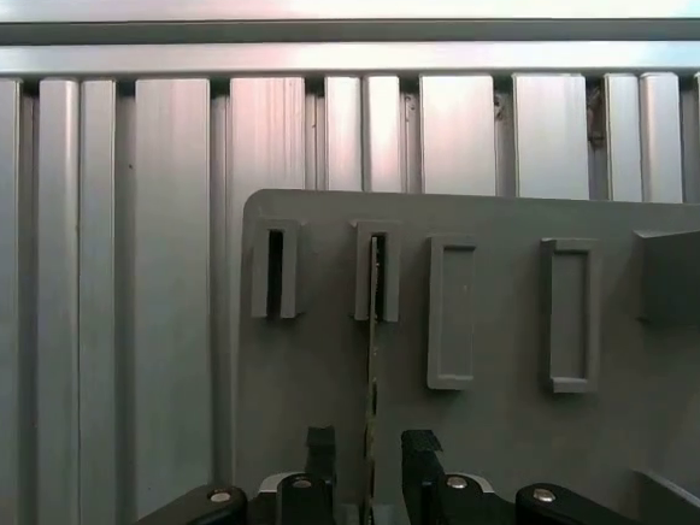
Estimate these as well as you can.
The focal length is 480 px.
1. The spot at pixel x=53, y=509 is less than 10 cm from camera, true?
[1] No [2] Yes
1
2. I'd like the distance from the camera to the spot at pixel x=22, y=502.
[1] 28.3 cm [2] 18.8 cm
2
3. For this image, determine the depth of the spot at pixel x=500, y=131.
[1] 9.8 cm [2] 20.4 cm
2
